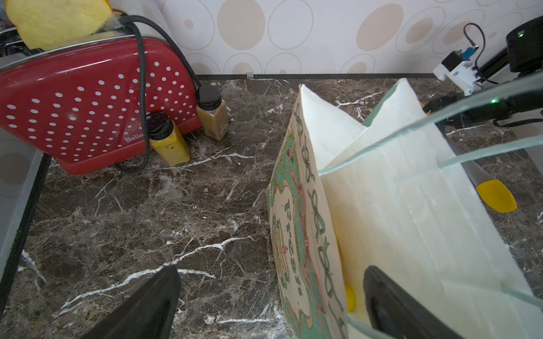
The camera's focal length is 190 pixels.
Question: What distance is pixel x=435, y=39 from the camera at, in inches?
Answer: 19.9 inches.

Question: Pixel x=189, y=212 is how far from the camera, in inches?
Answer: 14.0 inches.

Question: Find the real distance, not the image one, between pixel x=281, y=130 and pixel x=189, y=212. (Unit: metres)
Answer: 0.255 metres.

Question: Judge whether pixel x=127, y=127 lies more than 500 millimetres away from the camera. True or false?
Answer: False.

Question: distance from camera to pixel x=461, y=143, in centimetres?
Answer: 48.3 centimetres.

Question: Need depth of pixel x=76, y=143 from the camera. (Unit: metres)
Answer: 0.297 metres.

